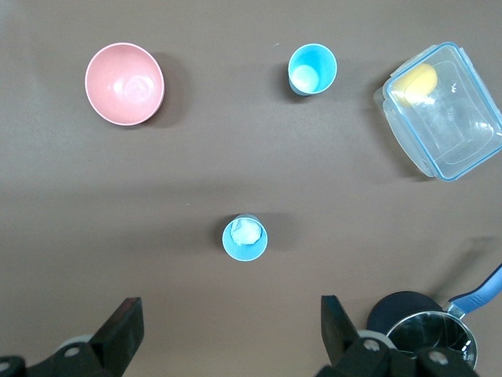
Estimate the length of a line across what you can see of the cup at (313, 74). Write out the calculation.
True size ~ 8.3 cm
Endpoints: (309, 44), (316, 93)
Size in the image = sqrt((316 - 309)**2 + (93 - 44)**2) = 49 px
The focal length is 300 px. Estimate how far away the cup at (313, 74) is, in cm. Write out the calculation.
Distance = focal length * true size / size in the image = 300 * 8.3 / 49 = 50.8 cm
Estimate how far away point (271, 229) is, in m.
0.594
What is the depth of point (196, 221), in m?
0.595
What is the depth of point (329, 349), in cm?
13.3
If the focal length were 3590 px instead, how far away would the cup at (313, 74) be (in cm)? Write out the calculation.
Distance = focal length * true size / size in the image = 3590 * 8.3 / 49 = 608.1 cm
